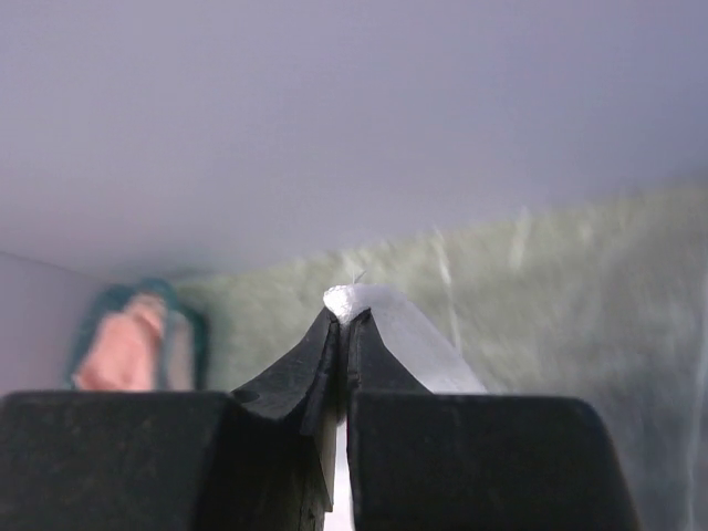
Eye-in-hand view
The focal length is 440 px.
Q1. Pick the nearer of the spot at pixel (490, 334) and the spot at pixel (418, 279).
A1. spot at pixel (490, 334)

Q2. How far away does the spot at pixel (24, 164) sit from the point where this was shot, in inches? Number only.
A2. 14.7

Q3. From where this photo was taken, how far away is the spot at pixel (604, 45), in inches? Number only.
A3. 9.1

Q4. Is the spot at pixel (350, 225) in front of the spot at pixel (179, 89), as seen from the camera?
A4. No.

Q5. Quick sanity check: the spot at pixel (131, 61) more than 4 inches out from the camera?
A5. Yes.

